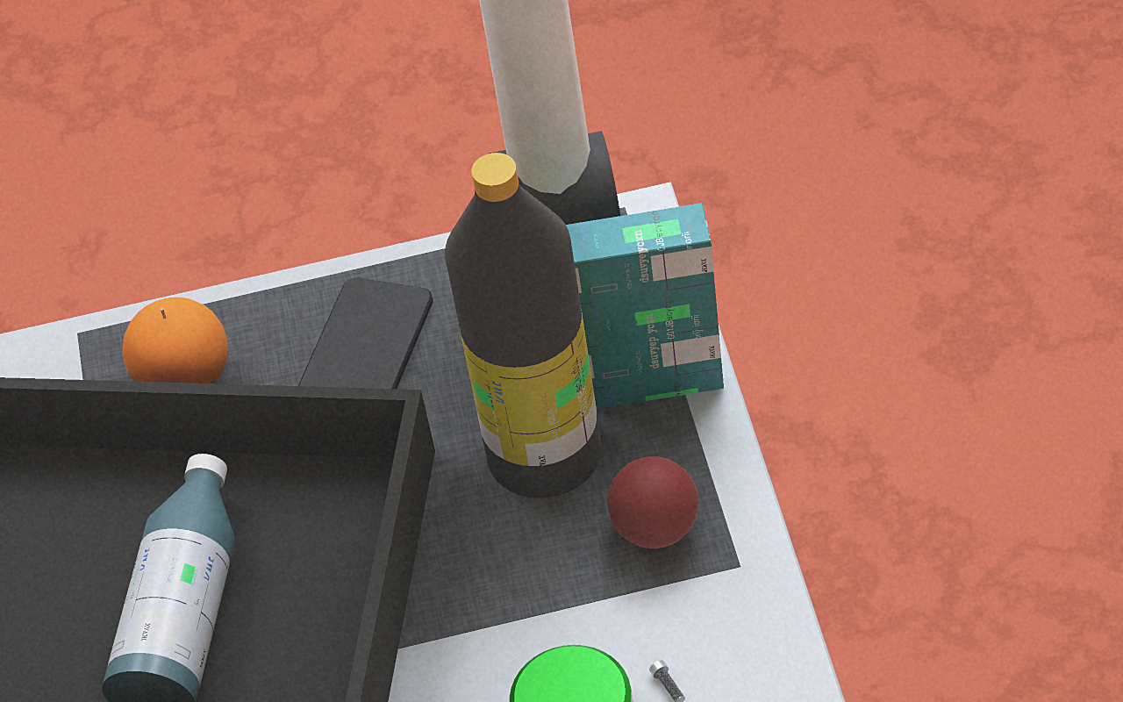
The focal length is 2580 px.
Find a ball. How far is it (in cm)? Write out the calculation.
Location: (653, 502)
Edges: (620, 470), (684, 534)
Apparent span = √((684 − 620)² + (534 − 470)²) = 91 px
True span ≈ 6.5 cm
Depth = focal length × true span / apparent span = 2580 × 6.5 / 91 = 184.3 cm
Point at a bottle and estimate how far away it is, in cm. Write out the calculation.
Location: (523, 335)
Edges: (462, 337), (580, 312)
Apparent span = √((580 − 462)² + (337 − 312)²) = 121 px
True span ≈ 8.5 cm
Depth = focal length × true span / apparent span = 2580 × 8.5 / 121 = 181.2 cm
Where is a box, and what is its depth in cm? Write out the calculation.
Location: (648, 304)
Edges: (582, 316), (715, 295)
Apparent span = √((715 − 582)² + (316 − 295)²) = 135 px
True span ≈ 9.9 cm
Depth = focal length × true span / apparent span = 2580 × 9.9 / 135 = 189.2 cm
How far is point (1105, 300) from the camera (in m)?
2.916
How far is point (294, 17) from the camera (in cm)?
335.9
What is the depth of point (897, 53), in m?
3.202
